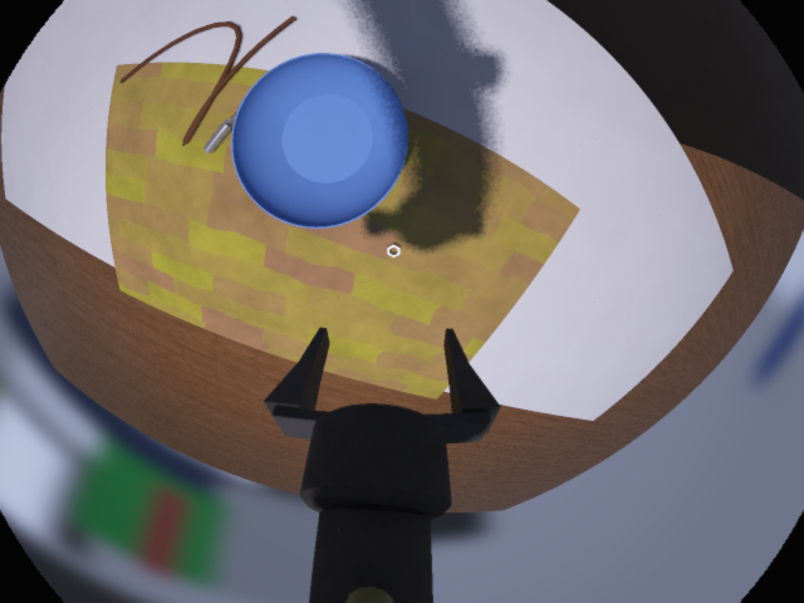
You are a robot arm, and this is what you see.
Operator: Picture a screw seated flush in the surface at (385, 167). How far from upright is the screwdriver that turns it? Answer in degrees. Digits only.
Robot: 51
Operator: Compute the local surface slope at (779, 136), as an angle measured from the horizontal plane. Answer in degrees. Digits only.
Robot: 90
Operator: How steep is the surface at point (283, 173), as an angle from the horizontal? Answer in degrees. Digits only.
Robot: 40
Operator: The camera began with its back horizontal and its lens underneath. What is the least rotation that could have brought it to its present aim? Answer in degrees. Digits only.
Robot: 36
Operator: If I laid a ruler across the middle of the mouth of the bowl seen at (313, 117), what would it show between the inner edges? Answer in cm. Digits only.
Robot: 14.3
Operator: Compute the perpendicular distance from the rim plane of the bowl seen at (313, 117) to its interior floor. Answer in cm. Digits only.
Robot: 4.2
